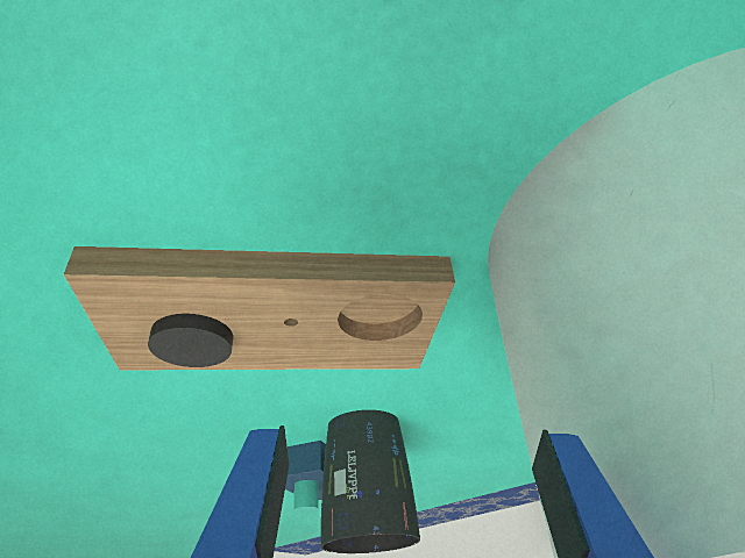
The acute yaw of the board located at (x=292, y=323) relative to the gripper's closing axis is 7 degrees.
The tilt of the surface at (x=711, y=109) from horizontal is 88 degrees.
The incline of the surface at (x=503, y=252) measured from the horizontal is 88 degrees.
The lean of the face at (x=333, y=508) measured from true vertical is 3 degrees.
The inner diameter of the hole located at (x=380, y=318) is 0.038 metres.
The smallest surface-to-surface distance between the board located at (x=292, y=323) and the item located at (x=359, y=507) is 0.085 metres.
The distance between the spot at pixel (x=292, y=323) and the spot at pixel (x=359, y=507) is 0.141 metres.
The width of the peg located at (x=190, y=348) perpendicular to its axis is 0.035 metres.
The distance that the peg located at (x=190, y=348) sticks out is 0.007 metres.
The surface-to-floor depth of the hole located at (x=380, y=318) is 0.010 metres.
